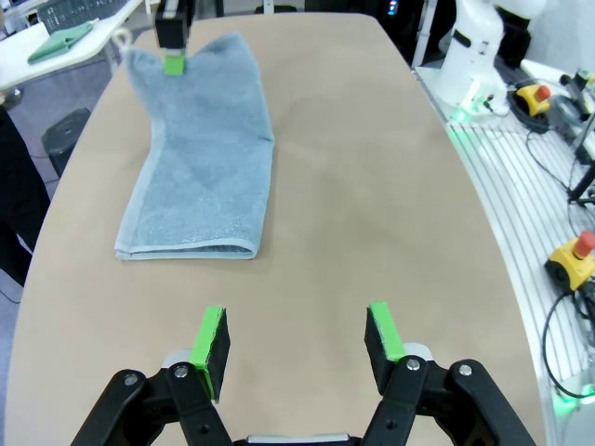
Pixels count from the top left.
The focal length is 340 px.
**Determine whether the point at column 139, row 140 is positioned at a distance of less than 80 cm from the camera. Return a boolean.**
true

**Let me know the depth of the point at column 244, row 198. (in cm) Number only.**
39.7

**Which lies at a shorter distance from the camera: the point at column 544, row 121 or the point at column 50, row 152?**
point at column 544, row 121

**Distance, the point at column 50, row 152 to the point at column 216, row 244 in cm? Number only.**
126.7

